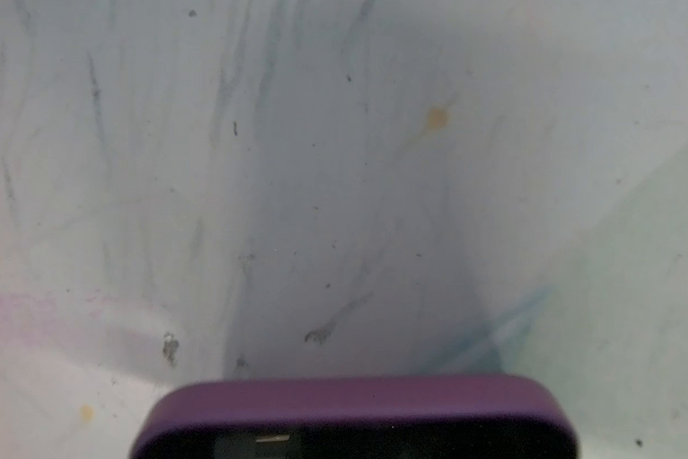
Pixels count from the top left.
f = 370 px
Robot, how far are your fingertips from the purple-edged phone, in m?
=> 0.021m
